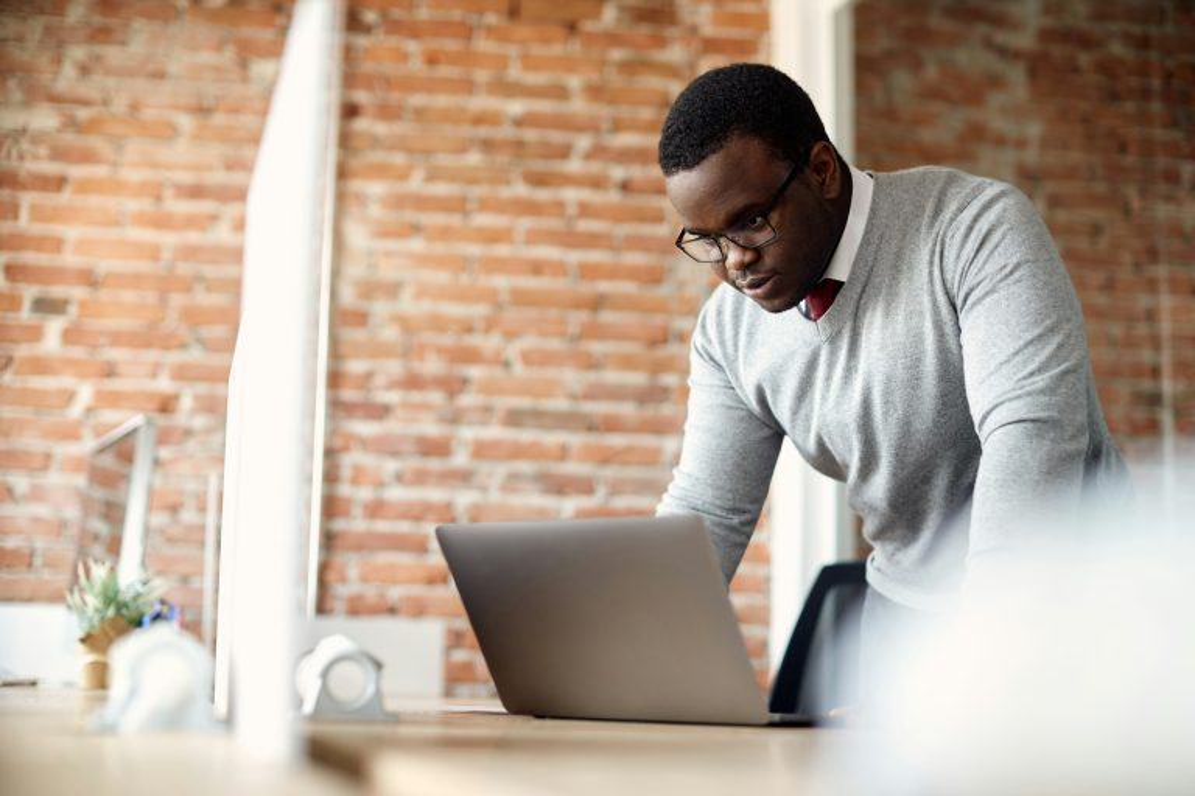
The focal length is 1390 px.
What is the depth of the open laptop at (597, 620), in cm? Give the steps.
Edge pixels: (436, 528), (802, 722)
Actual size ≈ 39.5 cm
Size in pixels = √((802 - 436)² + (722 - 528)²) = 414 px
Distance from the camera = focal length · actual size / size in pixels = 1390 · 39.5 / 414 = 132.6 cm
